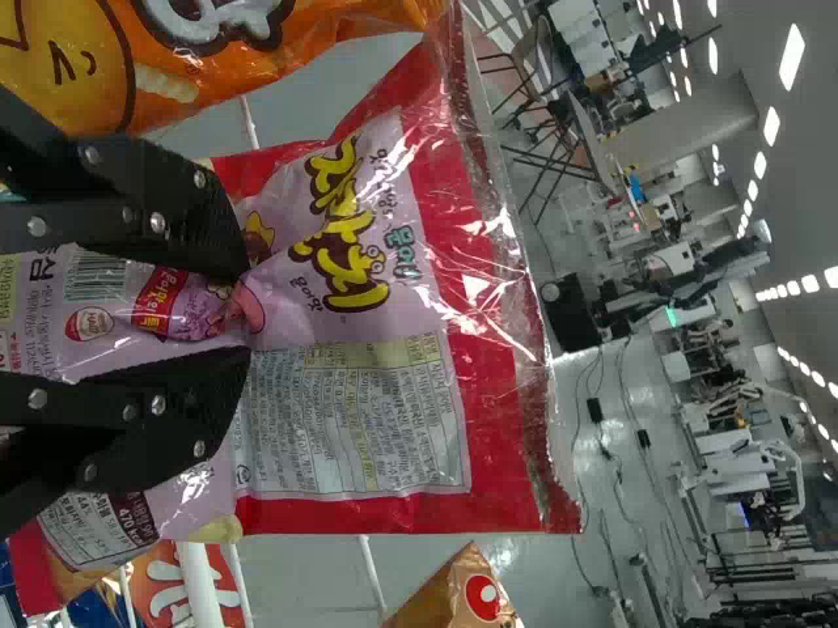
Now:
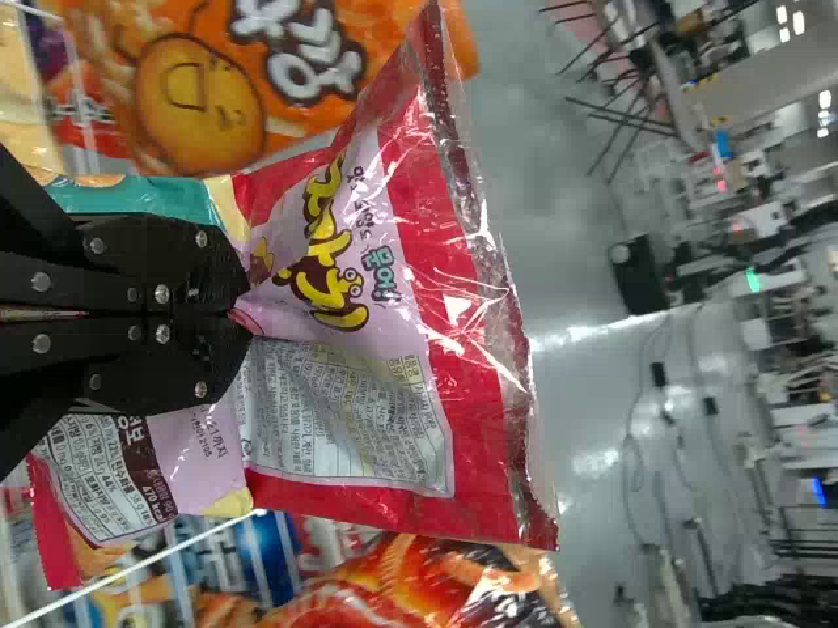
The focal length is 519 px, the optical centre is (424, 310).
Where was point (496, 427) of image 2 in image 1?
moved
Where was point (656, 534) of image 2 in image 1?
[604, 575]
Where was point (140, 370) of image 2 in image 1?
moved
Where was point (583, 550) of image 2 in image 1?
[534, 600]
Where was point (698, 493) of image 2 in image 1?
[639, 528]
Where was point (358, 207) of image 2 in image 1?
moved
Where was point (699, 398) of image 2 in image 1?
[632, 431]
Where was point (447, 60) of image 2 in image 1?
moved
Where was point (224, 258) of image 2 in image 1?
moved
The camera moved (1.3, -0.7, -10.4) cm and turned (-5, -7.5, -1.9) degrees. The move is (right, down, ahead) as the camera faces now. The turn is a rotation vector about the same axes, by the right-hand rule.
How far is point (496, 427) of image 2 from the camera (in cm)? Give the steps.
Match in image 1: it moved, so can't triangulate
Depth by eye ≈ 15.8 cm
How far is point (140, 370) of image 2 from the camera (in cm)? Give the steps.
Match in image 1: it moved, so can't triangulate
Depth by eye ≈ 12.9 cm
